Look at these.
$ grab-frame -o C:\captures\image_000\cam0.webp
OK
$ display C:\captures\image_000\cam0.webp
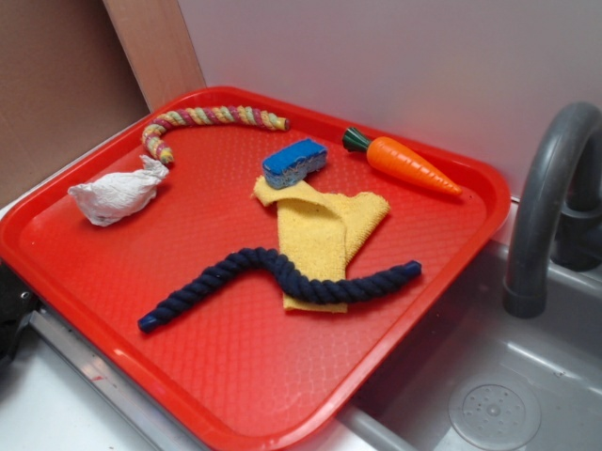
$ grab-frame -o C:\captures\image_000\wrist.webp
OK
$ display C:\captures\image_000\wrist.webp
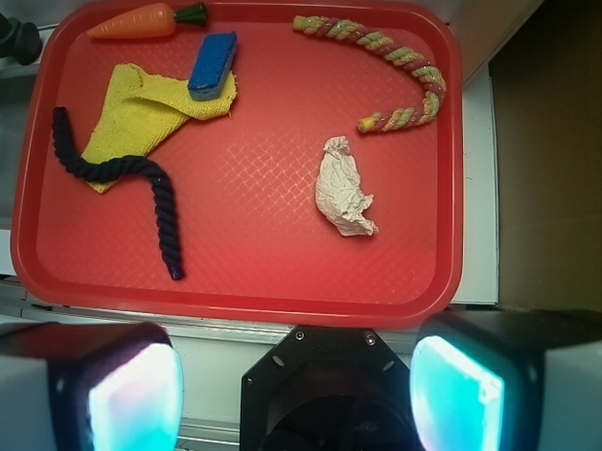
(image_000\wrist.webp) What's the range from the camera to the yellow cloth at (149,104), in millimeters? 282 millimeters.
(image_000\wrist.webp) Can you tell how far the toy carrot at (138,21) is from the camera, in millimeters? 284 millimeters.
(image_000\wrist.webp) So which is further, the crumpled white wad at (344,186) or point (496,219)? Point (496,219).
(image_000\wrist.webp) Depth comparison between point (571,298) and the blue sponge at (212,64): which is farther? The blue sponge at (212,64).
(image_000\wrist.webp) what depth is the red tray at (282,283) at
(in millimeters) 280 millimeters.
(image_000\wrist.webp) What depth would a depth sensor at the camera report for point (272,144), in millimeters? 291 millimeters.
